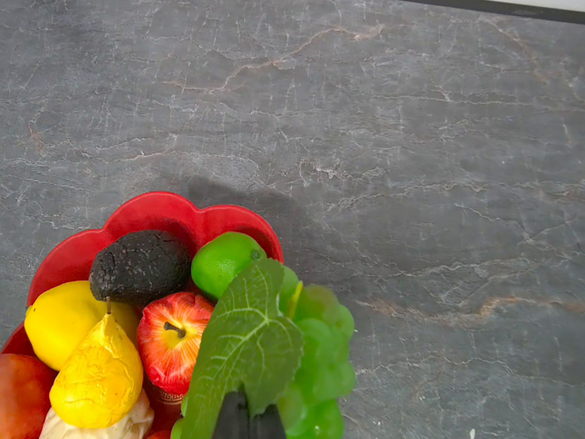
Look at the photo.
* **Euclidean the crinkled yellow fruit at pixel (99, 381)–the red scalloped fruit bowl at pixel (160, 211):** 5 in.
* **the crinkled yellow fruit at pixel (99, 381)_width:** 2 in.
* **deeper object, the red scalloped fruit bowl vs the crinkled yellow fruit at pixel (99, 381):** The red scalloped fruit bowl.
